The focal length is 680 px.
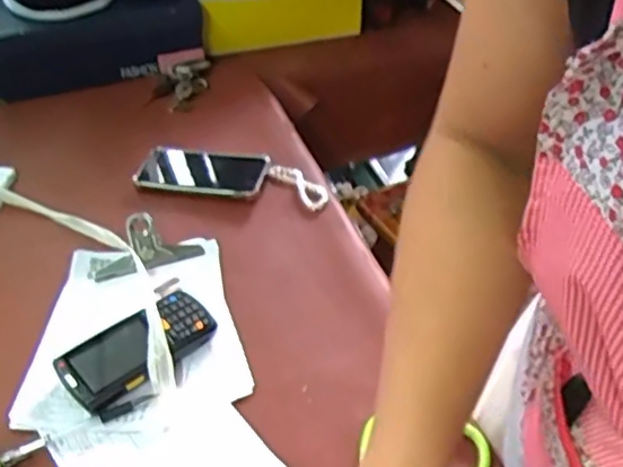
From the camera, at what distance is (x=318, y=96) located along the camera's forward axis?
3.693ft

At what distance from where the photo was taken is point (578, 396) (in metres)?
0.378

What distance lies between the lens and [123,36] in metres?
1.000

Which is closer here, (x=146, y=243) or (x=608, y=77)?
(x=608, y=77)

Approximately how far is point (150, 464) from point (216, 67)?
2.310 feet

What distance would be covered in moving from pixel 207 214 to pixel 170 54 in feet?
1.232

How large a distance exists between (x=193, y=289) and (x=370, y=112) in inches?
23.15

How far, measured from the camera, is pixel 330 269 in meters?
0.733

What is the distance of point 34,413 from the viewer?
1.977 feet

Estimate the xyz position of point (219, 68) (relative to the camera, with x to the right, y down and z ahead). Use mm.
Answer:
(-150, -269, 1097)

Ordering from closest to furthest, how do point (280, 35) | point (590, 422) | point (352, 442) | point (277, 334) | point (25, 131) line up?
point (590, 422) → point (352, 442) → point (277, 334) → point (25, 131) → point (280, 35)

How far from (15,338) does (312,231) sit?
34.4cm

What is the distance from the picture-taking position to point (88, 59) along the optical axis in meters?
1.005

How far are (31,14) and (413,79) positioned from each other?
2.107ft

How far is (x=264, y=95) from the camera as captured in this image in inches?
44.20

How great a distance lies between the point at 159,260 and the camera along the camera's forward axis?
28.99 inches

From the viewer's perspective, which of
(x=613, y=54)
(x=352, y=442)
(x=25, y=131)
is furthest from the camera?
(x=25, y=131)

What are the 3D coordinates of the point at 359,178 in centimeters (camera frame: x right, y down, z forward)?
(13.7, -15.7, 195.1)

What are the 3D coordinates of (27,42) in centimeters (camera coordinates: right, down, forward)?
(-42.8, -28.8, 101.0)

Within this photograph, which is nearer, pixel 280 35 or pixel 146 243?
pixel 146 243

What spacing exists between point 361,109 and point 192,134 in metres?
0.303

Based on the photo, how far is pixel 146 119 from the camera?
103.1 centimetres
